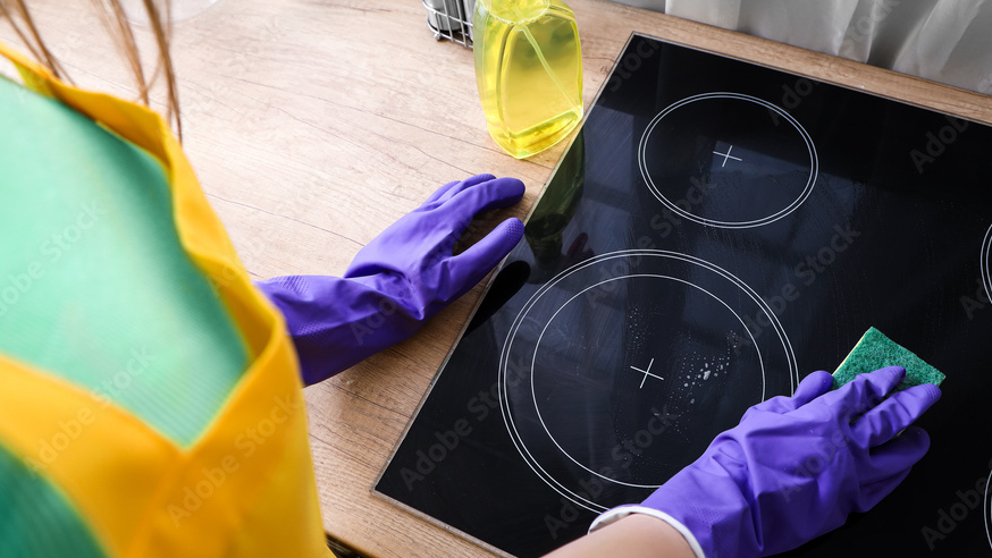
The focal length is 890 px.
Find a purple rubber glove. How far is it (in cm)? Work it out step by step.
Location: (790, 473)
Endpoints: (593, 527), (936, 388)
Size in the image = √((936 − 593)² + (527 − 388)²) = 370 px
True size ≈ 24.0 cm
Distance from the camera = focal length × true size / size in the image = 890 × 24.0 / 370 = 57.7 cm
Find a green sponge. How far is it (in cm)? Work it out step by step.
Location: (884, 357)
Endpoints: (845, 357), (946, 375)
Size in the image = √((946 − 845)² + (375 − 357)²) = 103 px
True size ≈ 7.1 cm
Distance from the camera = focal length × true size / size in the image = 890 × 7.1 / 103 = 61.3 cm
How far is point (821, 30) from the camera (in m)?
0.828
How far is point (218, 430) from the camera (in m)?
0.334
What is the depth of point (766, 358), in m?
0.636
